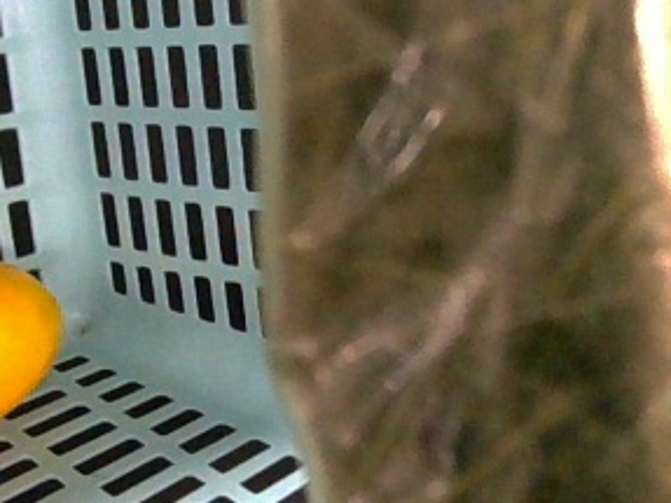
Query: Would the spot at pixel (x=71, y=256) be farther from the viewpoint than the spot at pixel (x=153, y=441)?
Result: Yes.
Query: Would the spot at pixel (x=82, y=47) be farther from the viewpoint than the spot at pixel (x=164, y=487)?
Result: Yes.
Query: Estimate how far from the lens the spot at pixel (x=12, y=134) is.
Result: It's roughly 33.0 centimeters from the lens.
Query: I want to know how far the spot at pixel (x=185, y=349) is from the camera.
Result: Depth: 32.5 centimeters.
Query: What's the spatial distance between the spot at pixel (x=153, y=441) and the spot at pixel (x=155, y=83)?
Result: Just about 11.4 centimeters.
